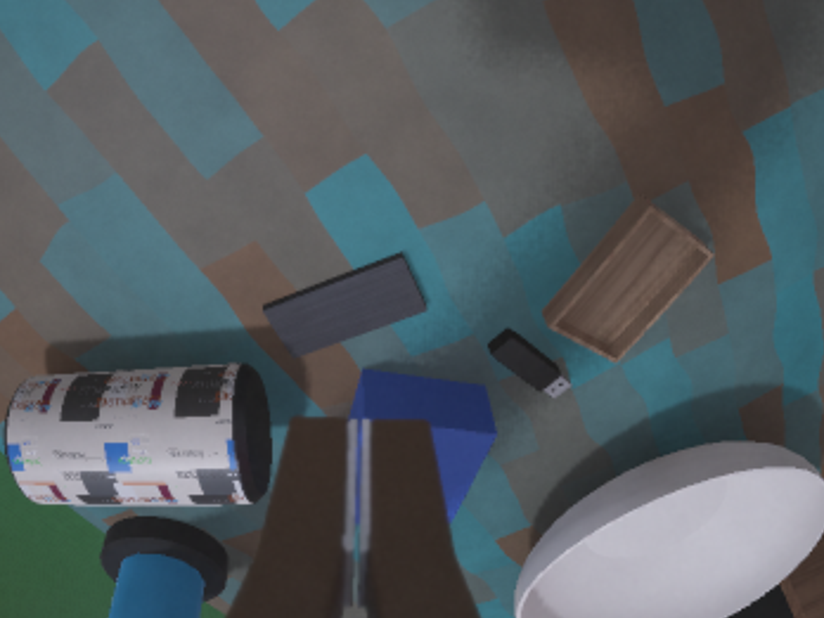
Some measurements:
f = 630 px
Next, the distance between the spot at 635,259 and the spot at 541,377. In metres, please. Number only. 0.075
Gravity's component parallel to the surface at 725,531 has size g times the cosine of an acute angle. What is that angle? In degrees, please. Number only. 64
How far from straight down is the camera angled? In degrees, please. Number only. 36
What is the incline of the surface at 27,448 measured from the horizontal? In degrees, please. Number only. 39
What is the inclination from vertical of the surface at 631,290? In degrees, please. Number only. 90
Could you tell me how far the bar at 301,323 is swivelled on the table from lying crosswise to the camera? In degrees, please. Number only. 21
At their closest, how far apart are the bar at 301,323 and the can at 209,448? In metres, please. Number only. 0.018
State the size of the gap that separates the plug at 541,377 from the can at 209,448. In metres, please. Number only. 0.111
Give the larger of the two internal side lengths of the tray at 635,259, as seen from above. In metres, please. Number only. 0.068
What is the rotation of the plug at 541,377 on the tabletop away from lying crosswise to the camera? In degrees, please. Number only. 43
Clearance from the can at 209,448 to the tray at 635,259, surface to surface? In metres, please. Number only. 0.137
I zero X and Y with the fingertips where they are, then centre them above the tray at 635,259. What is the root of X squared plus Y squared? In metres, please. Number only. 0.148
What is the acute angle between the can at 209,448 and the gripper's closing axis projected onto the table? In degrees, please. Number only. 6
